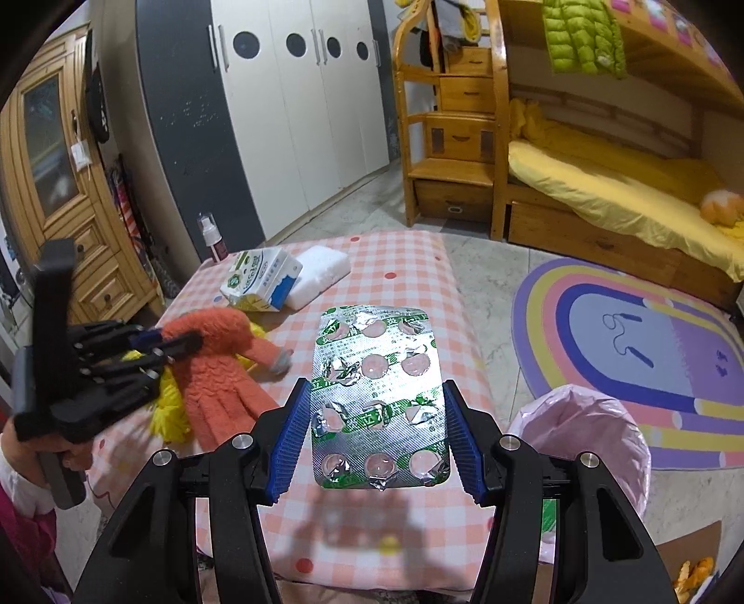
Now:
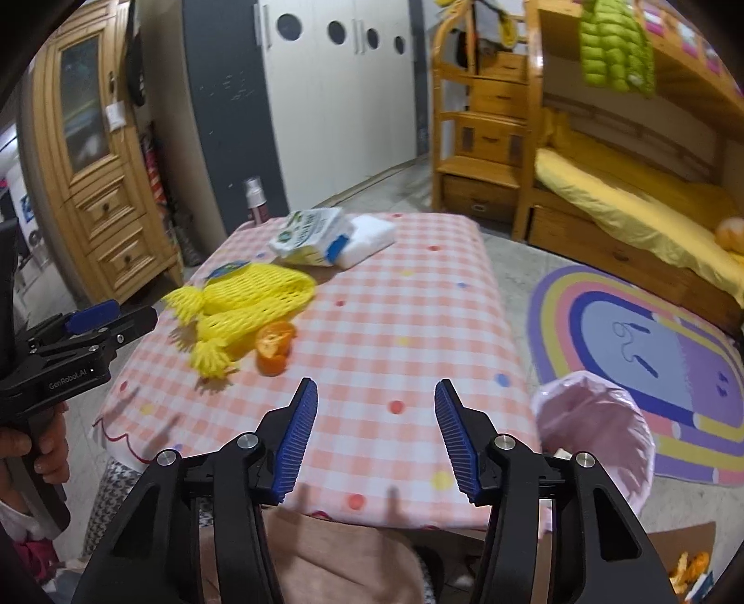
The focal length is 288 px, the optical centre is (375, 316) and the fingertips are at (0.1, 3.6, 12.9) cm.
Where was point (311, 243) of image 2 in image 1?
[254, 290]
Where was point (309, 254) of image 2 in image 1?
[254, 302]
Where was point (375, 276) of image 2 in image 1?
[327, 316]
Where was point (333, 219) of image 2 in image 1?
[274, 261]
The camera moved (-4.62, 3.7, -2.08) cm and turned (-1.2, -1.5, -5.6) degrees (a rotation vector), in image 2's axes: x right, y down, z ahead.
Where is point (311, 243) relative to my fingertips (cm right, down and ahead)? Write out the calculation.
Match in image 1: (254, 290)
Lens distortion: too large to triangulate
Estimated depth ≈ 31.5 cm
Right of the camera ≈ -7.3 cm
Down from the camera ≈ -8.3 cm
From the fingertips = (right, down, depth) - fingertips = (-7.3, -8.3, 31.5) - (0.1, 3.6, 12.9) = (-7.4, -11.9, 18.6) cm
Between the fingers? no
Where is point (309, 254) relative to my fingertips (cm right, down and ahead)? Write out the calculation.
Match in image 1: (254, 302)
Lens distortion: too large to triangulate
Estimated depth ≈ 32.2 cm
Right of the camera ≈ -7.7 cm
Down from the camera ≈ -7.2 cm
From the fingertips = (right, down, depth) - fingertips = (-7.7, -7.2, 32.2) - (0.1, 3.6, 12.9) = (-7.8, -10.8, 19.3) cm
Between the fingers? no
